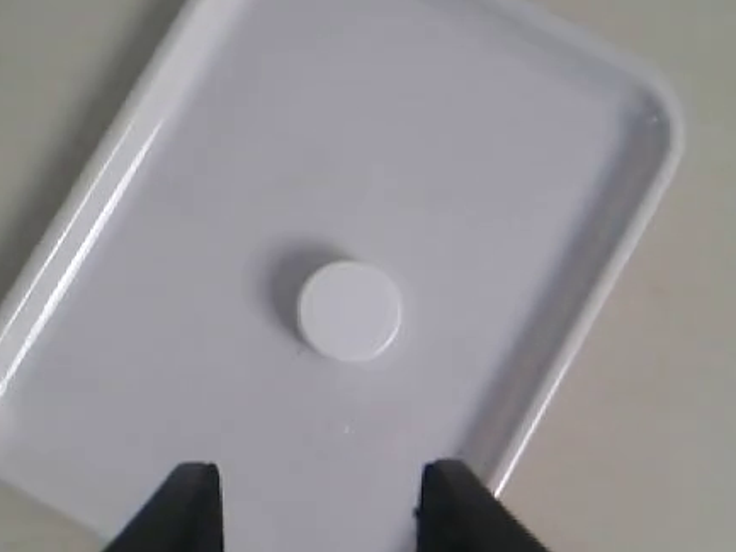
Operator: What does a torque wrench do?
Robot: It tightens a fastener to a chosen torque.
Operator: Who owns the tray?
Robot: I can't tell who owns it from the photo.
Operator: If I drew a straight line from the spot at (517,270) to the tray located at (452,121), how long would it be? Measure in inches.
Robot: approximately 2.6 inches
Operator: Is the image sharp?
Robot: No, it looks somewhat soft and blurry.
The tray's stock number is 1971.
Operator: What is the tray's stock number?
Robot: 1971
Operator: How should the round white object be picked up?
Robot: Grip it gently by its sides.
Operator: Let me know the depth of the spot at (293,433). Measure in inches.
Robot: approximately 12.6 inches
